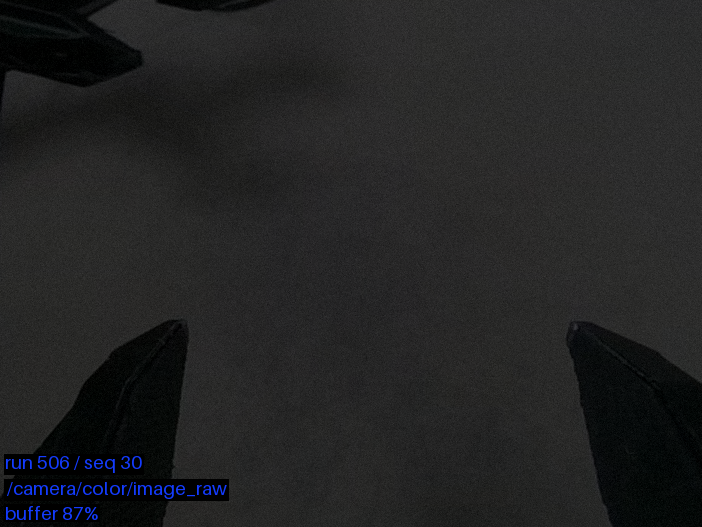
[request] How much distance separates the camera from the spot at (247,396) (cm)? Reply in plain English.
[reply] 20.9 centimeters or so.
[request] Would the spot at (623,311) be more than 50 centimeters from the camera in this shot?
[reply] no
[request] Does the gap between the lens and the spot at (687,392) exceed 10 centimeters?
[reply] no
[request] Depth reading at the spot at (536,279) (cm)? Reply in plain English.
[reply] Approximately 21.5 centimeters.
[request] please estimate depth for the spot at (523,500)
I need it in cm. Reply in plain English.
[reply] Looks like 16.8 centimeters.
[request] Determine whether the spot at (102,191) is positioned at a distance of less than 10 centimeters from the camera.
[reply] no
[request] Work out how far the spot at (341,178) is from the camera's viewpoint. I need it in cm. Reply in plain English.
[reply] Around 27.1 centimeters.
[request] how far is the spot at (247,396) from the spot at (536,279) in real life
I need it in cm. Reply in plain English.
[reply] 11.0 centimeters
